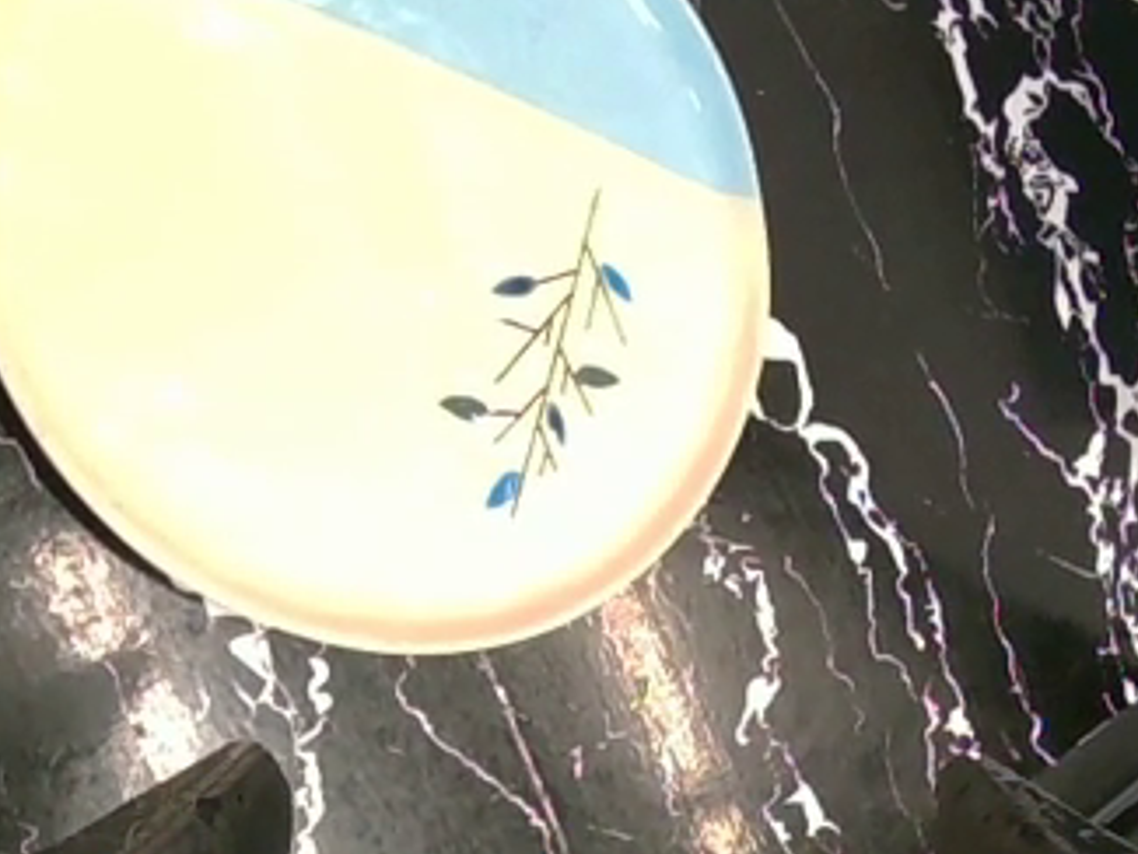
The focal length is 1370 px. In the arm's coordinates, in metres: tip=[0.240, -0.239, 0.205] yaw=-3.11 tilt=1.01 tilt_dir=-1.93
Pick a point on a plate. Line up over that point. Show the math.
Plate: pixel (355, 197)
Going straight down, the gripper lands at: (183, 715)
Gap right in the image ≈ 0.035 m
Gap up in the image ≈ 0.125 m
Image right, in the arm's axes = (cos(yaw), sin(yaw)) = (cos(-3.11), sin(-3.11)) = (-1.000, -0.032)
Image up, in the arm's axes = (-sin(yaw), cos(yaw)) = (0.032, -1.000)
Move = gap right × image right + gap up × image up = 0.035 × (-1.000, -0.032) + 0.125 × (0.032, -1.000) = (-0.031, -0.126) m
Target = tip + move = (0.240, -0.239) + (-0.031, -0.126) = (0.209, -0.365) m
Length of the move = √((-0.031)² + (-0.126)²) = 0.130 m
Lined up before the move (within 0.02 m)? 0.130 ≥ 0.02, so no
